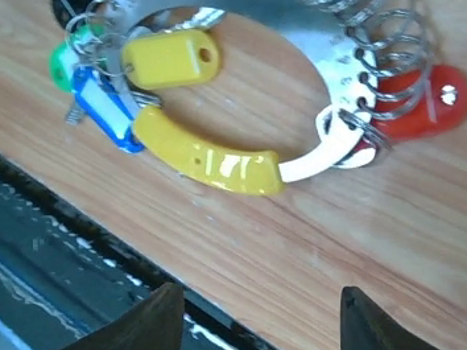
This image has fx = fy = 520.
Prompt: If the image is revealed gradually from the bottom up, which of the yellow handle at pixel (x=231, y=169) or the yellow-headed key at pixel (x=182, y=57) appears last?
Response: the yellow-headed key

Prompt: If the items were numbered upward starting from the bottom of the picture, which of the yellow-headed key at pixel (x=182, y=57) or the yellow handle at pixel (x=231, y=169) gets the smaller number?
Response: the yellow handle

